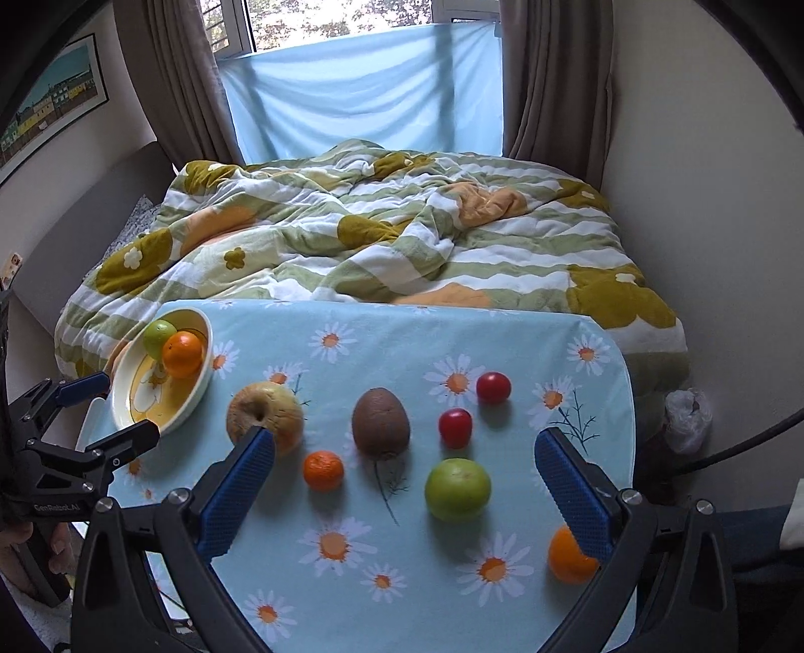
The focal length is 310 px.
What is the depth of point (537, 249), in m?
0.687
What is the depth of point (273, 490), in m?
0.248
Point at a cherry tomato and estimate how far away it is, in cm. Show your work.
Location: (456, 422)
Opposite edges: (438, 428), (471, 428)
Apparent size = 471 − 438 = 33 px
True size ≈ 2.9 cm
Depth = focal length × true size / apparent size = 310 × 2.9 / 33 = 27.2 cm
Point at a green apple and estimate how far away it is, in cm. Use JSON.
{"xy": [459, 486], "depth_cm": 20.2}
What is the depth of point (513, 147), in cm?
107.9
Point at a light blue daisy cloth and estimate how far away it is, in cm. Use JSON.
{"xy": [319, 570], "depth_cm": 20.4}
